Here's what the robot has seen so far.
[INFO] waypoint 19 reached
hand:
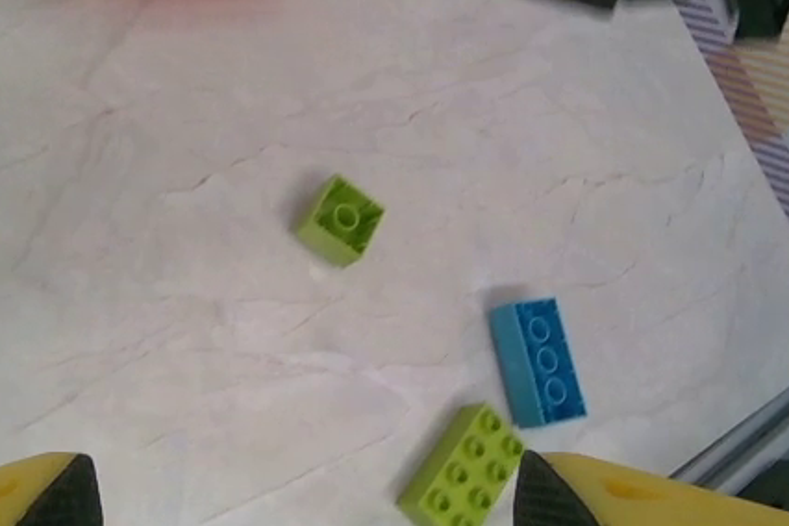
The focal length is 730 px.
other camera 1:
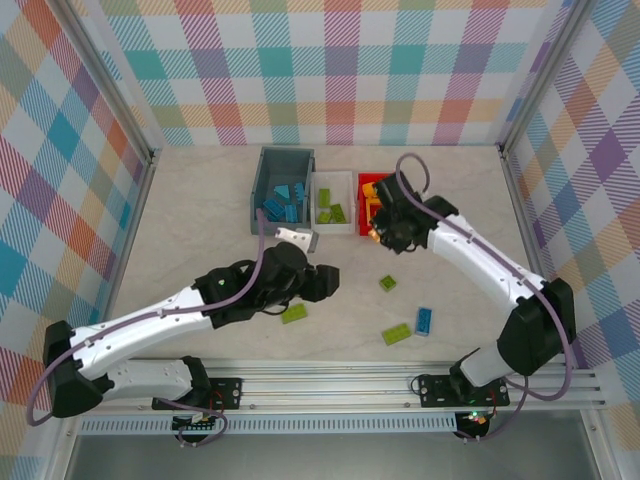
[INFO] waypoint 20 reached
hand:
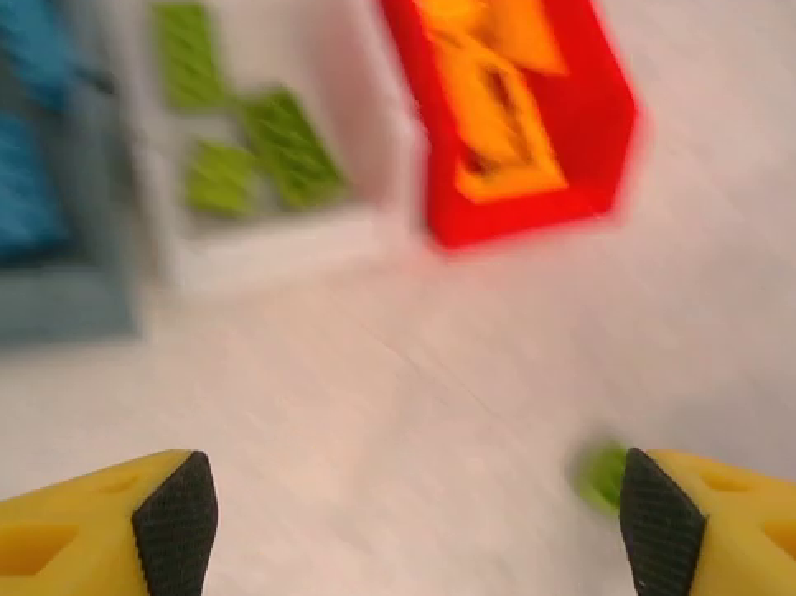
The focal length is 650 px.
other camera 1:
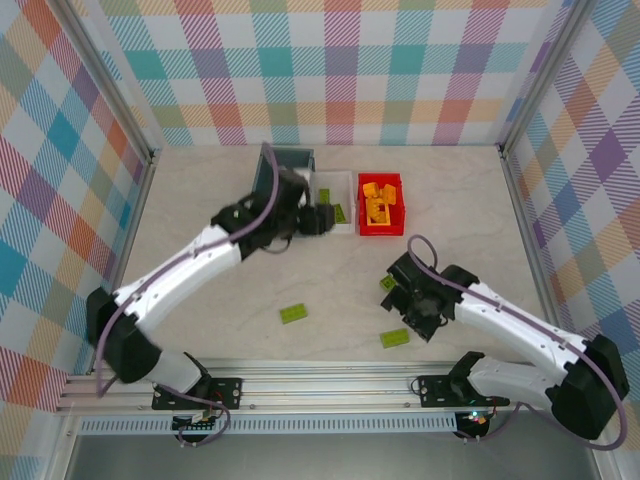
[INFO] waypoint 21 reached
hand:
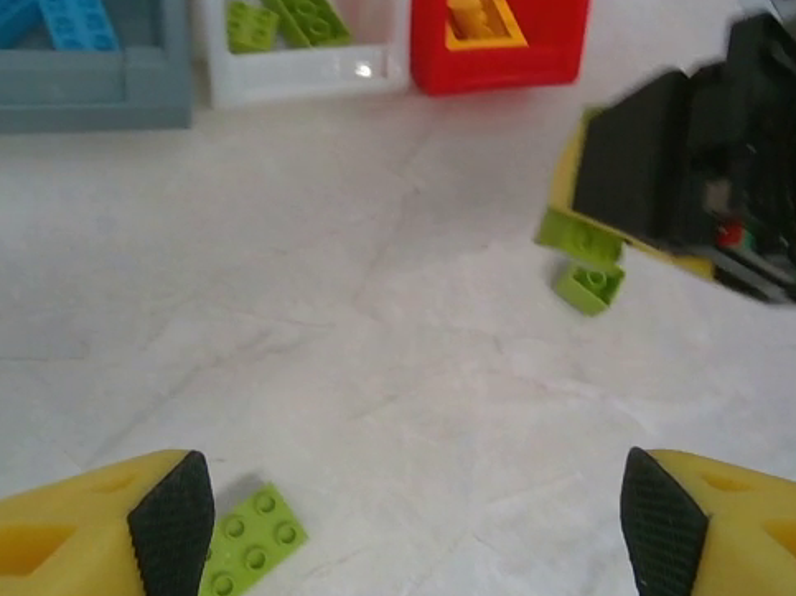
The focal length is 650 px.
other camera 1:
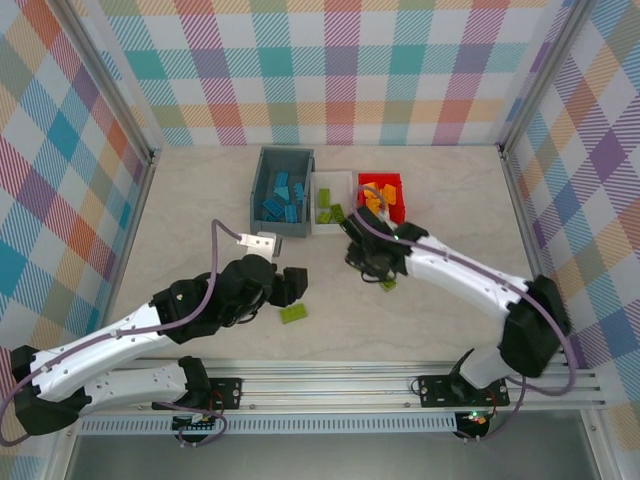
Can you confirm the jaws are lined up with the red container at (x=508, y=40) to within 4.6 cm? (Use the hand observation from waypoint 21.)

no

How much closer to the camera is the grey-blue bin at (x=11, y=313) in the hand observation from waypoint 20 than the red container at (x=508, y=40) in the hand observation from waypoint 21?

20.1 cm

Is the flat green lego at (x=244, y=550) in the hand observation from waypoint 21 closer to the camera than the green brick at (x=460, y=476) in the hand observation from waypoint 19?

yes

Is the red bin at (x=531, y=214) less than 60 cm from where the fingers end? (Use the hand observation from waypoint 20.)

yes

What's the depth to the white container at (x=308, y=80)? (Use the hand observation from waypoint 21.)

37.5 cm

